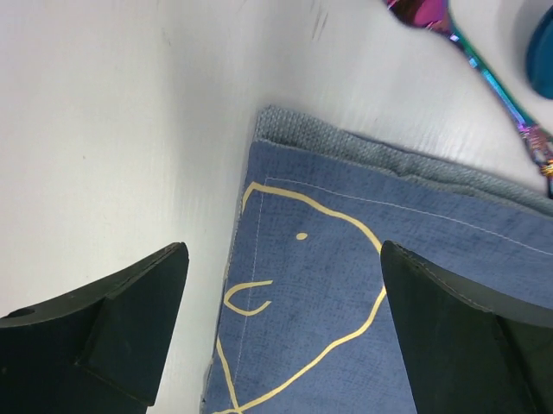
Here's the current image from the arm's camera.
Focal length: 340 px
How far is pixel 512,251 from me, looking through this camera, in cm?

The estimated depth of pixel 512,251 from the camera is 20.0 centimetres.

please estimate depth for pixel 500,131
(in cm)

The distance from the camera to pixel 500,131 is 17.9 centimetres.

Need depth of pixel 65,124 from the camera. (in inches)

The estimated depth of pixel 65,124 from the camera is 7.7 inches.

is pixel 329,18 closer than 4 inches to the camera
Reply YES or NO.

NO

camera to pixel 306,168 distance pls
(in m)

From the lens, pixel 306,168 is about 0.189 metres away.

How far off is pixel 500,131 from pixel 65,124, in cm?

From pixel 65,124 to pixel 500,131 it is 24.4 centimetres.

